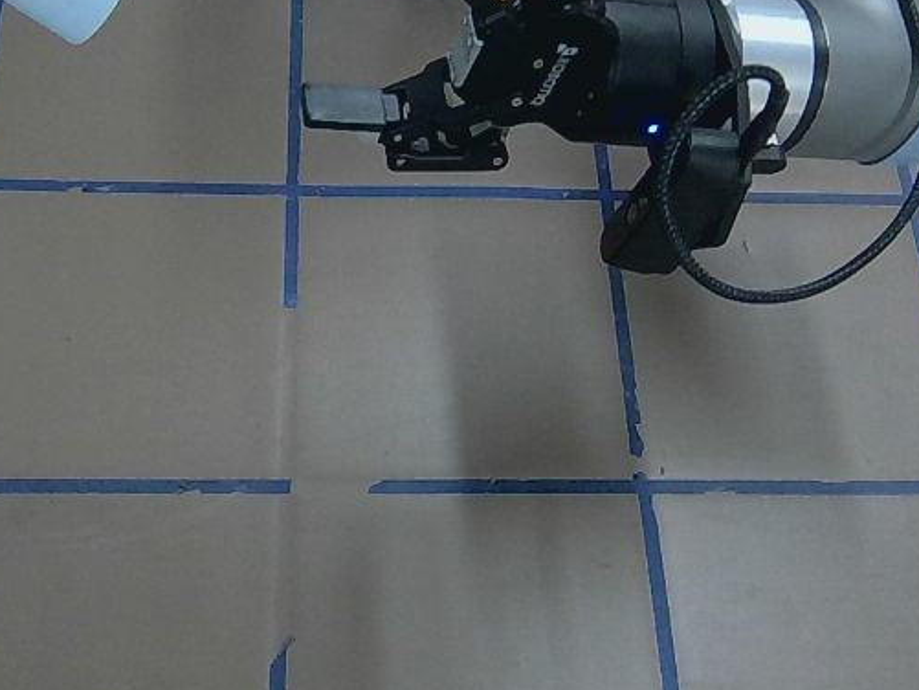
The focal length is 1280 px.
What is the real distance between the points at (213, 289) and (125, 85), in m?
0.199
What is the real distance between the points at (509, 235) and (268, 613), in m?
0.331
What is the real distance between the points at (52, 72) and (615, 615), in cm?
59.7
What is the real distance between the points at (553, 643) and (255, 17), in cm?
55.1
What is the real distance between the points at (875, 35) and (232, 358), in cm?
48.9
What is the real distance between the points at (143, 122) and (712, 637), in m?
0.560
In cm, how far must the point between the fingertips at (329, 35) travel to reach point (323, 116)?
4.5
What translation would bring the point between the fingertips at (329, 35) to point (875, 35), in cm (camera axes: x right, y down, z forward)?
24.8, -0.9, 4.2
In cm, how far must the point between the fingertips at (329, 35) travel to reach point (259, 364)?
39.5
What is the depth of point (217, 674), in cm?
79.1
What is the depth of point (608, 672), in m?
0.800
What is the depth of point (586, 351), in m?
0.915
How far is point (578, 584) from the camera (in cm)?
82.9
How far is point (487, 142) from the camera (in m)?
0.614
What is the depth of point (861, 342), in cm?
93.2
